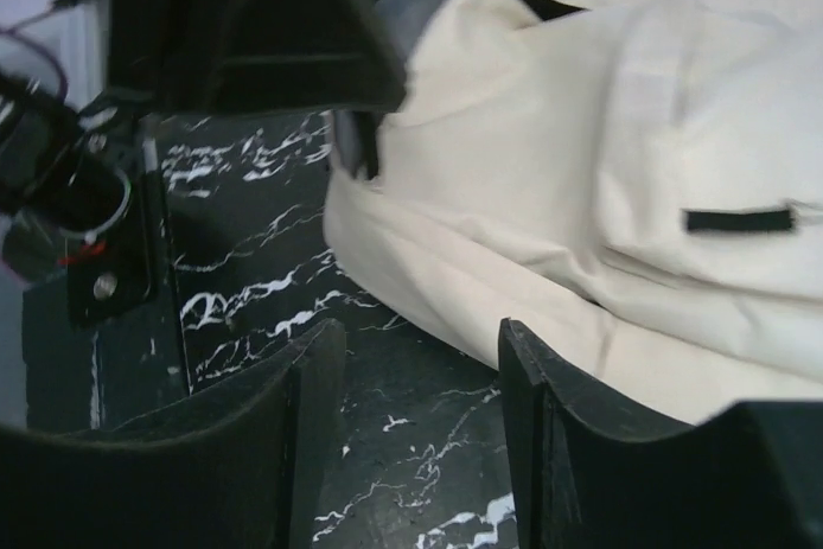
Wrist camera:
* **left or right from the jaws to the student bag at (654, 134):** right
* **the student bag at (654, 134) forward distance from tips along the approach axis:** 12.6 cm
